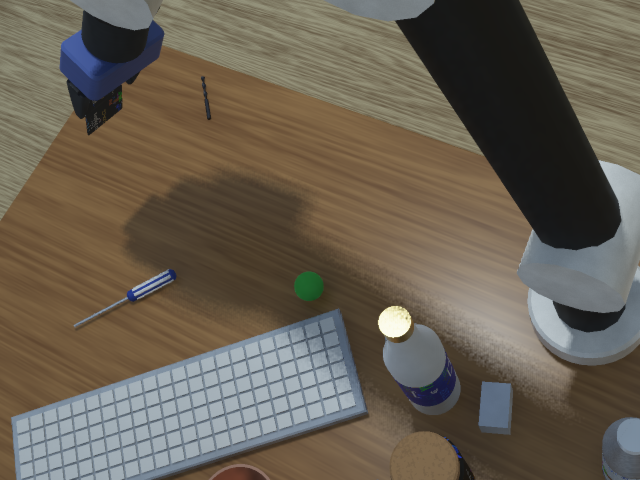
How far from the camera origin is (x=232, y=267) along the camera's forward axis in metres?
1.192

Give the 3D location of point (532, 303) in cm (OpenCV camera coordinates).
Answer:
(23.3, 7.0, 103.4)

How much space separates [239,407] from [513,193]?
47.4 centimetres

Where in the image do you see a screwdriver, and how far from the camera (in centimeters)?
(140, 291), 119.5 centimeters

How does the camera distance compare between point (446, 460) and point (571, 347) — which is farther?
point (571, 347)

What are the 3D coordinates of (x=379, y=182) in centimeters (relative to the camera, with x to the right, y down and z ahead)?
(7.5, -7.2, 118.6)

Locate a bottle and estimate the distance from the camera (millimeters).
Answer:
(418, 362), 907 millimeters

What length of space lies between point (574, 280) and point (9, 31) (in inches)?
73.93

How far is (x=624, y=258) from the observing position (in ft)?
2.716

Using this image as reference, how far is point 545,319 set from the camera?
102.3 centimetres

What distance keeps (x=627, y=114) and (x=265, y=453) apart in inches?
42.74

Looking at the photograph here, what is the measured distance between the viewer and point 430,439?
0.903 metres

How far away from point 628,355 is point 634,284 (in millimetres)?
77

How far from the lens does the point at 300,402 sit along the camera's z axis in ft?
3.533

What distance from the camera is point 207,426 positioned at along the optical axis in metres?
1.095

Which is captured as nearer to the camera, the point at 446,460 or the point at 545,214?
the point at 545,214

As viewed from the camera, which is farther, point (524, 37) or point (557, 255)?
point (557, 255)

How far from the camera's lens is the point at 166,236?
1.237m

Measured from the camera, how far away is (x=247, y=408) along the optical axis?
109.4 cm
